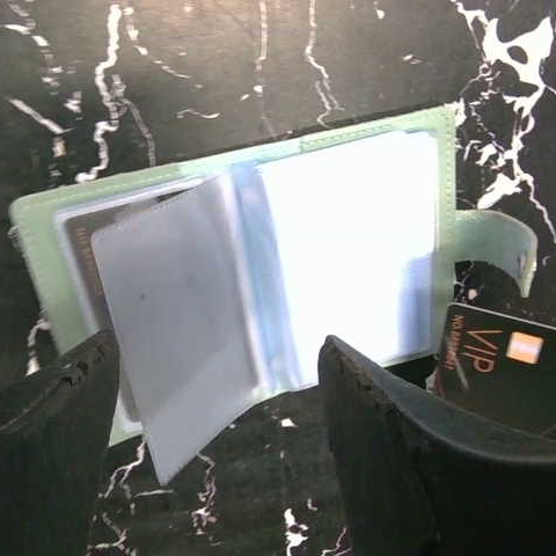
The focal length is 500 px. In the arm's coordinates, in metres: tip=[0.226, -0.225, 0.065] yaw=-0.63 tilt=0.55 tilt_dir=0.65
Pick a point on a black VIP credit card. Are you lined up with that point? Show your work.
Black VIP credit card: at (532, 375)
Going straight down, the gripper lands at: (201, 297)
Gap right in the image ≈ 0.107 m
Gap up in the image ≈ -0.019 m
Image right, in the arm's axes = (cos(yaw), sin(yaw)) = (cos(-0.63), sin(-0.63)) = (0.808, -0.589)
Image up, in the arm's axes = (-sin(yaw), cos(yaw)) = (0.589, 0.808)
Move = gap right · image right + gap up · image up = 0.107 · (0.808, -0.589) + (-0.019) · (0.589, 0.808) = (0.075, -0.078) m
Goal = tip + move = (0.226, -0.225) + (0.075, -0.078) = (0.301, -0.303) m
Length of the move = √(0.075² + (-0.078)²) = 0.108 m
Lined up (within 0.02 m)? 0.108 ≥ 0.02, so no
